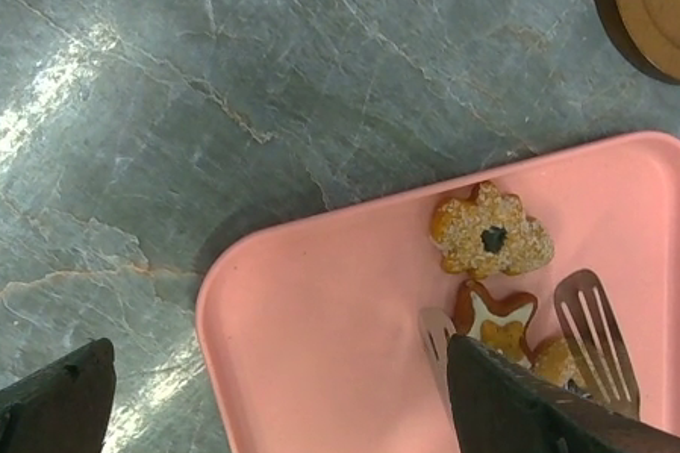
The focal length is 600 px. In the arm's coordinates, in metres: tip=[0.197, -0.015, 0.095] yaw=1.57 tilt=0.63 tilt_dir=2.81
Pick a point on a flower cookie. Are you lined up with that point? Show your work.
Flower cookie: at (483, 232)
Spot straight below the gripper: (230, 276)
Offset right in the picture ~ 0.099 m
Offset up in the picture ~ 0.013 m
Picture right, in the arm's axes = (cos(yaw), sin(yaw)) = (cos(1.57), sin(1.57)) = (0.001, 1.000)
Picture up, in the arm's axes = (-sin(yaw), cos(yaw)) = (-1.000, 0.001)
Move = offset right * picture right + offset up * picture up = 0.099 * (0.001, 1.000) + 0.013 * (-1.000, 0.001) = (-0.013, 0.099) m
New position = tip + move = (0.197, -0.015) + (-0.013, 0.099) = (0.184, 0.084) m
Length of the move = sqrt((-0.013)**2 + 0.099**2) = 0.100 m
Lined up (within 0.02 m)? 0.100 >= 0.02, so no
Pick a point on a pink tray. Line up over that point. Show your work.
Pink tray: at (340, 429)
Spot straight below the gripper: (230, 276)
Offset right in the picture ~ 0.046 m
Offset up in the picture ~ -0.074 m
Picture right, in the arm's axes = (cos(yaw), sin(yaw)) = (cos(1.57), sin(1.57)) = (0.001, 1.000)
Picture up, in the arm's axes = (-sin(yaw), cos(yaw)) = (-1.000, 0.001)
Move = offset right * picture right + offset up * picture up = 0.046 * (0.001, 1.000) + (-0.074) * (-1.000, 0.001) = (0.074, 0.046) m
New position = tip + move = (0.197, -0.015) + (0.074, 0.046) = (0.271, 0.031) m
Length of the move = sqrt(0.074**2 + 0.046**2) = 0.087 m
Lined up before moving (within 0.02 m)? 0.087 >= 0.02, so no
